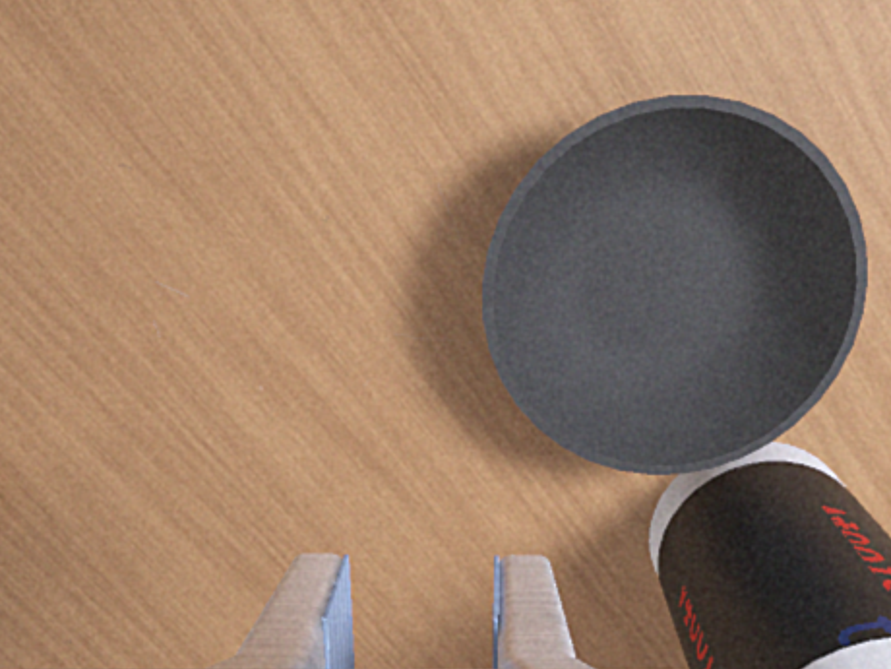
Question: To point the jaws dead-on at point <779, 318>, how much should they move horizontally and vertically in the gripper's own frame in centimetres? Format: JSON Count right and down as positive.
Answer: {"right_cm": 9.3, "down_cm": -0.8}

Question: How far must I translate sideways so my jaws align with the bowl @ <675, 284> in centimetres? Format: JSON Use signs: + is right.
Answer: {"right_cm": 6.3}

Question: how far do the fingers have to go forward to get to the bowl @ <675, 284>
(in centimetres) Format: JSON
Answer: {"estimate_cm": 14.2}

